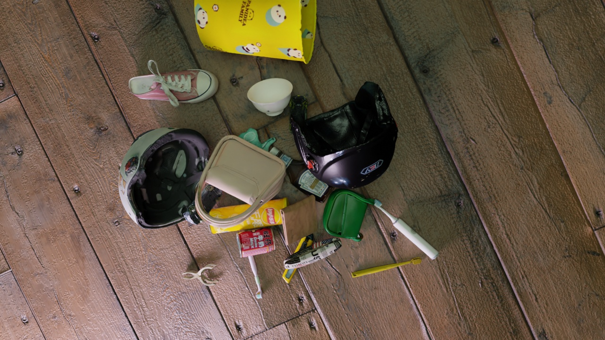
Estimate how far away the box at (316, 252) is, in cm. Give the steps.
Edge pixels: (284, 265), (341, 242)
Real size ≈ 16.2 cm
Apparent size = √((341 - 284)² + (265 - 242)²) = 61 px
Focal length ≈ 430 px
Depth = focal length × real size / apparent size = 430 × 16.2 / 61 = 114.2 cm
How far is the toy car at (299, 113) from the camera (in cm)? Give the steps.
Edge pixels: (292, 97), (291, 131)
Real size ≈ 9.0 cm
Apparent size = √((292 - 291)² + (131 - 97)²) = 34 px
Depth = focal length × real size / apparent size = 430 × 9.0 / 34 = 113.8 cm
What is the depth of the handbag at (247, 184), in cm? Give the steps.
Edge pixels: (257, 146), (217, 227)
Real size ≈ 22.4 cm
Apparent size = √((257 - 217)² + (227 - 146)²) = 90 px
Depth = focal length × real size / apparent size = 430 × 22.4 / 90 = 107.0 cm
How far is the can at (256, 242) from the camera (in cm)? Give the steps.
Edge pixels: (237, 245), (273, 238)
Real size ≈ 9.7 cm
Apparent size = √((273 - 237)² + (245 - 238)²) = 37 px
Depth = focal length × real size / apparent size = 430 × 9.7 / 37 = 112.7 cm
